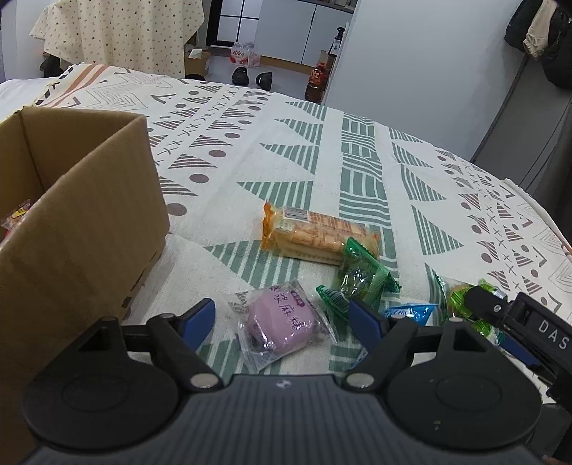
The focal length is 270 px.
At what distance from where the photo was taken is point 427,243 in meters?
0.24

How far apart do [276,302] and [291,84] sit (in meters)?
2.03

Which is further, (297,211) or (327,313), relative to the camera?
(297,211)

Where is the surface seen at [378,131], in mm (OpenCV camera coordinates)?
(159, -177, 395)

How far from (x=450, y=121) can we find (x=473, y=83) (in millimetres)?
271

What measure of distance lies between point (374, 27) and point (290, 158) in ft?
3.85

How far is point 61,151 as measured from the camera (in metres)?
0.12

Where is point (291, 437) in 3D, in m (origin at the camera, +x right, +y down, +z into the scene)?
(0.002, 0.039, 0.042)

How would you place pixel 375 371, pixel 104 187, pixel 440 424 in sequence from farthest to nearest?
pixel 104 187 → pixel 375 371 → pixel 440 424

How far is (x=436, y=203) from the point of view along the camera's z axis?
0.945ft

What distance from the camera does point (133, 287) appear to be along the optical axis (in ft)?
0.43

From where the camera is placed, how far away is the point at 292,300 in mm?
147

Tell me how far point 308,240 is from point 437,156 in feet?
1.17

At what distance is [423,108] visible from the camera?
1.13 m

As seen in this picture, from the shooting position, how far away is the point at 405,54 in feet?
3.14

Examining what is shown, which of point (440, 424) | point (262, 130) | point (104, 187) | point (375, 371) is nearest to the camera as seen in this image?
point (440, 424)

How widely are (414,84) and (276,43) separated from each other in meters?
1.54

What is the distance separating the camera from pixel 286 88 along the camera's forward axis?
1708 millimetres

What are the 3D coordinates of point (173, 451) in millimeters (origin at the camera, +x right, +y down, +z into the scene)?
(-21, 40, 35)

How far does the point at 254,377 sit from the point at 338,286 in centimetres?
12.1

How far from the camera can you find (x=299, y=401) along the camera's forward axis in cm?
5.3

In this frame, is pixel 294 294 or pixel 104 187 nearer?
pixel 104 187
